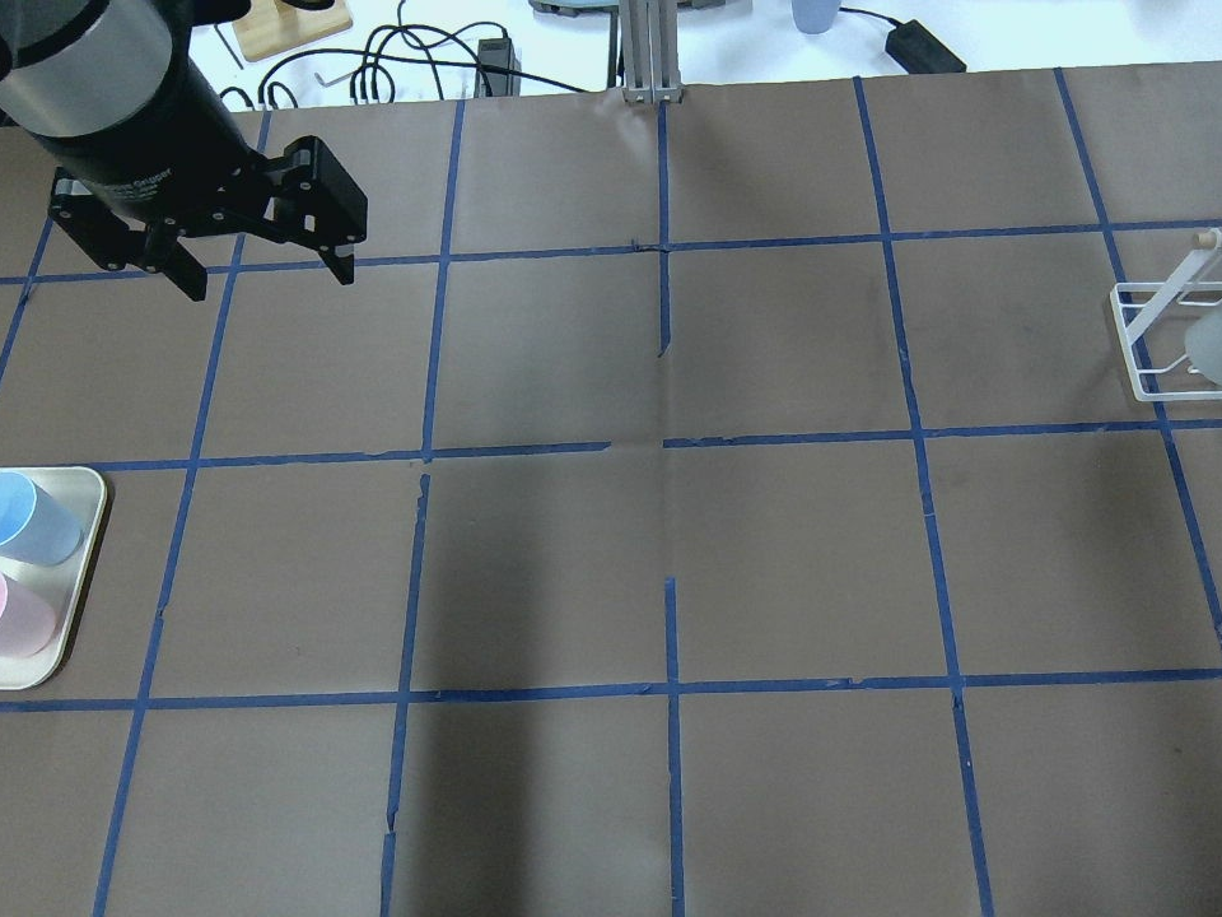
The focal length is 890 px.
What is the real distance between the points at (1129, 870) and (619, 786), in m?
0.416
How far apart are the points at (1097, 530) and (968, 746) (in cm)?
24.2
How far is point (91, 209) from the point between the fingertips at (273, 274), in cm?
10.3
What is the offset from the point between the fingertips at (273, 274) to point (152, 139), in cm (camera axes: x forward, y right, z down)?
-16.1, 1.6, -2.4
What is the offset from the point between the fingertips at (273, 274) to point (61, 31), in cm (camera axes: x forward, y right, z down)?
-21.3, 1.2, -4.6
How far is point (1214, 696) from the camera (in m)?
0.763
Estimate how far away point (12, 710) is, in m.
0.807
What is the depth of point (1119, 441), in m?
0.862
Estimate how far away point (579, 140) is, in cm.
105.0
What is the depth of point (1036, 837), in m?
0.721
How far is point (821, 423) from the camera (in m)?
0.880
